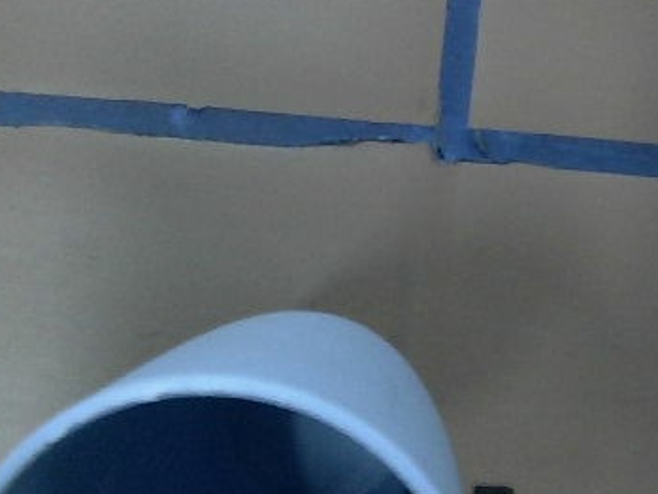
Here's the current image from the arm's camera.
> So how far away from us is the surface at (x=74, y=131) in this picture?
248 mm from the camera.
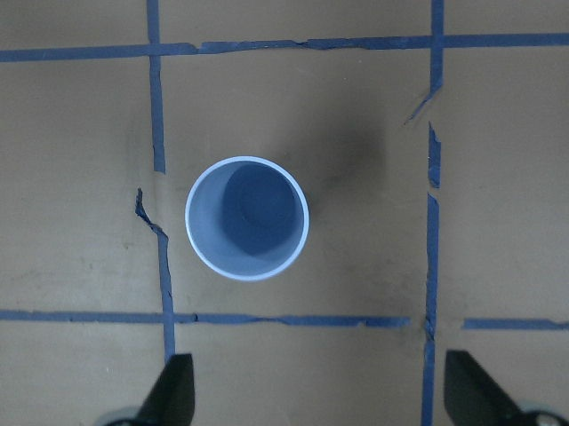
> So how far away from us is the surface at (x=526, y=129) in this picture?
340 mm from the camera.
